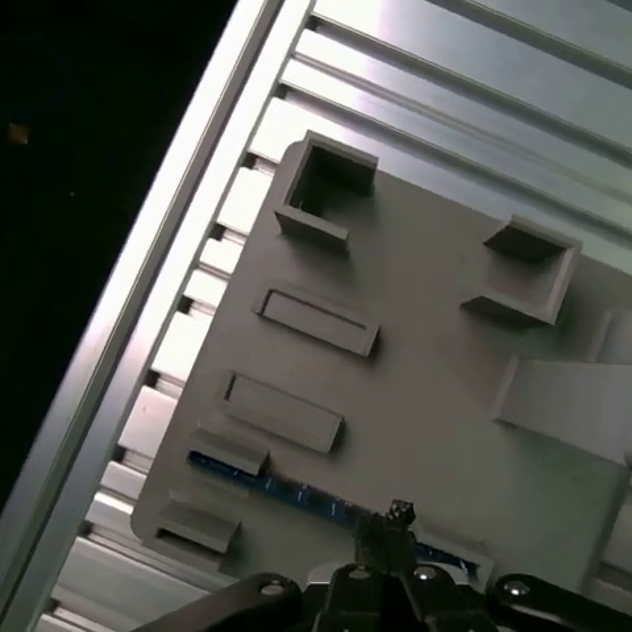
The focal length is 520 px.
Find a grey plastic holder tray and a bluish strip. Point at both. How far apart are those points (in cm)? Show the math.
Grey plastic holder tray: pixel (382, 308), depth ≈ 25.2 cm
Bluish strip: pixel (291, 493), depth ≈ 23.1 cm
Gap in the image plane ≈ 9.2 cm
Depth gap = 25.2 − 23.1 = 2.1 cm
Straight-line distance = √(gap in the image plane² + depth gap²) = √(9.2² + 2.1²) = 9.4 cm
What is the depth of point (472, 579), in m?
0.226
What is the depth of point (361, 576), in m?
0.117
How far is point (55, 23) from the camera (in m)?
1.064
